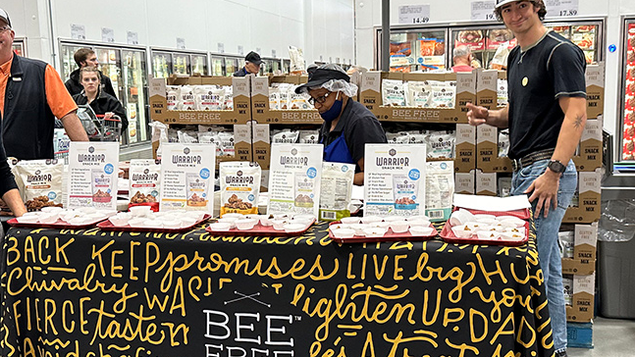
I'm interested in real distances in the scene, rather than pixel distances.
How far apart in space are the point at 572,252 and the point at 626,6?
513cm

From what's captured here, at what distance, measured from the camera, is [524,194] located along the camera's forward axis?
3226 millimetres

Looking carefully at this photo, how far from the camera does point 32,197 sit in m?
3.21

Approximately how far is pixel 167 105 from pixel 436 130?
6.81 ft

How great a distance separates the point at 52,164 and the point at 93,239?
0.82m

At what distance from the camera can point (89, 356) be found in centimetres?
269

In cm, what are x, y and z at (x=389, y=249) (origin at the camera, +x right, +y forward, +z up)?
(24, 233, -24)

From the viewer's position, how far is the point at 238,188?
291 cm

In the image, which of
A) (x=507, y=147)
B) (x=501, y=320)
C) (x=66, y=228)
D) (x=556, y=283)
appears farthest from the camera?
(x=507, y=147)

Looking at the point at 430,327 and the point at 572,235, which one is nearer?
the point at 430,327

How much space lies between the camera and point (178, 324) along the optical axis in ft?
8.49

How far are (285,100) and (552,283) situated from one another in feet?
7.95

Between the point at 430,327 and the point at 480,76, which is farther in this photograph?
the point at 480,76

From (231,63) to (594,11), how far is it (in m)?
8.11

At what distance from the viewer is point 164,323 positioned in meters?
2.60

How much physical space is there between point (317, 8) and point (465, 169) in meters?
17.7

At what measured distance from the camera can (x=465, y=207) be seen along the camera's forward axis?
2818mm

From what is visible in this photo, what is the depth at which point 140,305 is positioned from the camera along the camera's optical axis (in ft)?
8.56

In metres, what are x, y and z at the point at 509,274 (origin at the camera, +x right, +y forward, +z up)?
(0.63, 2.22, -0.31)

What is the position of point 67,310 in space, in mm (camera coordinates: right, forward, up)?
(-972, 2689, -514)

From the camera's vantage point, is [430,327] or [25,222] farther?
[25,222]

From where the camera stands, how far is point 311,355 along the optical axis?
2.45 m

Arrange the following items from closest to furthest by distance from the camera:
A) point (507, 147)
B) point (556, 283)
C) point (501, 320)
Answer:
point (501, 320) → point (556, 283) → point (507, 147)
